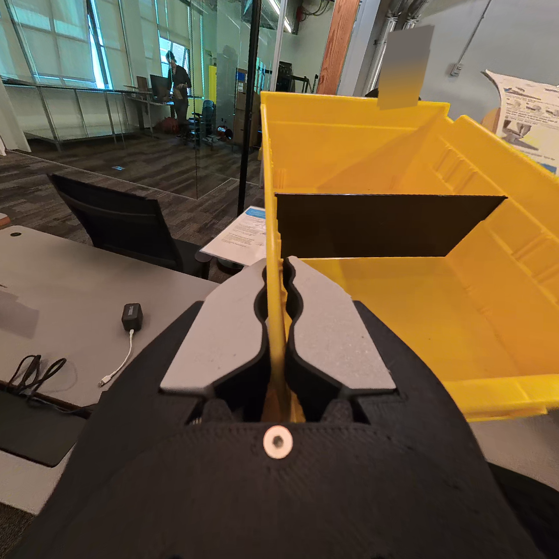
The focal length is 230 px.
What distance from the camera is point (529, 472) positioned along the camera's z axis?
57.8 centimetres

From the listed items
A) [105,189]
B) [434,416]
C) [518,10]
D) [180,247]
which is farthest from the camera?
[518,10]

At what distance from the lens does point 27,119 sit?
140.54 inches

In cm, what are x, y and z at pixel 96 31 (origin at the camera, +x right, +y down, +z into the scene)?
(-335.3, -456.1, 430.4)

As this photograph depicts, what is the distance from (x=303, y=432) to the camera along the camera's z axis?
50mm

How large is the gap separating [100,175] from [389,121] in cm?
431.3

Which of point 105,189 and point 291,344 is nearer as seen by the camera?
point 291,344

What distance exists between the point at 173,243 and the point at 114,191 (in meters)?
0.28

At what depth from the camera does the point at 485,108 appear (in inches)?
138.29

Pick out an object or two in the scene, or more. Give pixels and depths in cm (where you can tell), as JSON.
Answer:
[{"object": "black chair", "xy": [121, 224]}, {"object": "black divider", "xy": [378, 226], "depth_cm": 20.9}, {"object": "large yellow bin", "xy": [347, 132], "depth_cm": 27.5}, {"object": "white cable", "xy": [129, 350]}, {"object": "laminated sheet", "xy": [244, 233], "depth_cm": 52.4}]

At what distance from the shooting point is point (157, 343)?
7.6 cm

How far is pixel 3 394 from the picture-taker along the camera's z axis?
58.2cm

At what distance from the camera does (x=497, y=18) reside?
3.02m

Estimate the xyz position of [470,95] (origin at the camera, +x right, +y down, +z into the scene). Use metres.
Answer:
(2.836, -2.719, 3.474)

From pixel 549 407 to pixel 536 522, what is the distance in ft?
1.48

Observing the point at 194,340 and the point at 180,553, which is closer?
the point at 180,553

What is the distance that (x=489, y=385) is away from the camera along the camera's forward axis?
12.1 centimetres

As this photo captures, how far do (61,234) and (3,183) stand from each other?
1.46 meters
